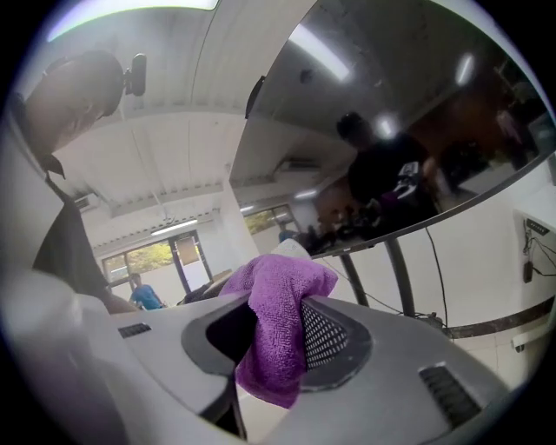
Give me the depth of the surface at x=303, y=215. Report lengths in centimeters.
~44.8 cm
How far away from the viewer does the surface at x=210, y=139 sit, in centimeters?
~170.6 cm
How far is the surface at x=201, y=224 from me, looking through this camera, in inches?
~149.9 in
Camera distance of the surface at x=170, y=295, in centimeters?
~284.8 cm
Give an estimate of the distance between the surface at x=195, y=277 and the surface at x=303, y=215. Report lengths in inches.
~161.6 in
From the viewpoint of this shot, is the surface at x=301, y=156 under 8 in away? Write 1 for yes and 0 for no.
0
